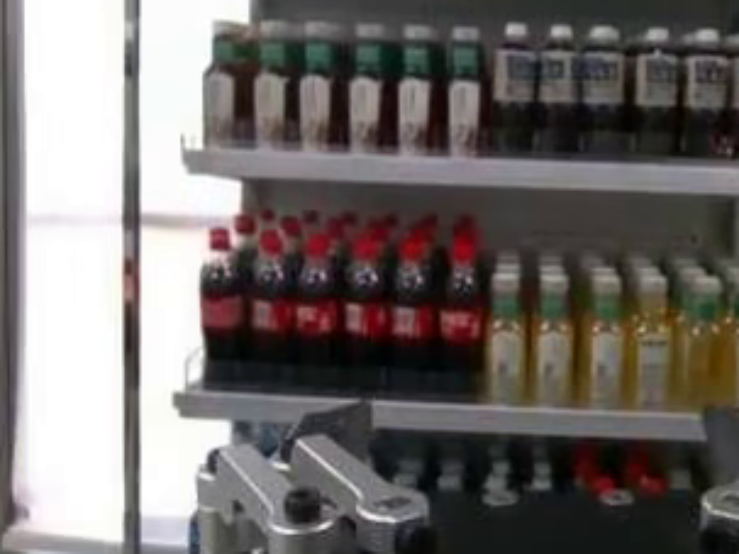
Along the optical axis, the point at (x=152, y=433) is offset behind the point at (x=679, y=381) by 2.5 feet.
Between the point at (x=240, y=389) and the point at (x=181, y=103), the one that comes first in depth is the point at (x=240, y=389).
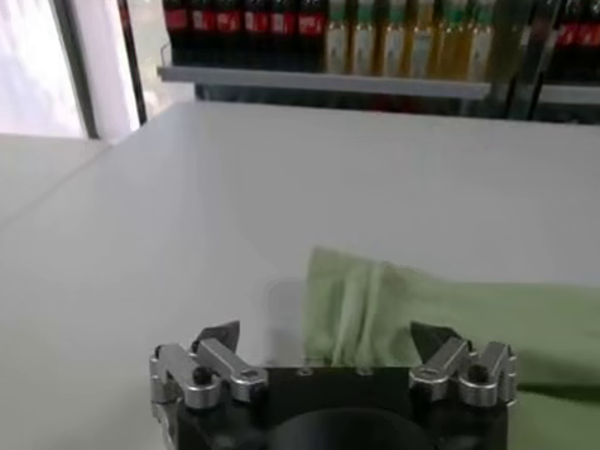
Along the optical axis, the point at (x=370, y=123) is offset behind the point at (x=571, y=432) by 1.2 feet.
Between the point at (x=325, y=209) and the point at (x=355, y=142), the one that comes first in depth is the point at (x=325, y=209).
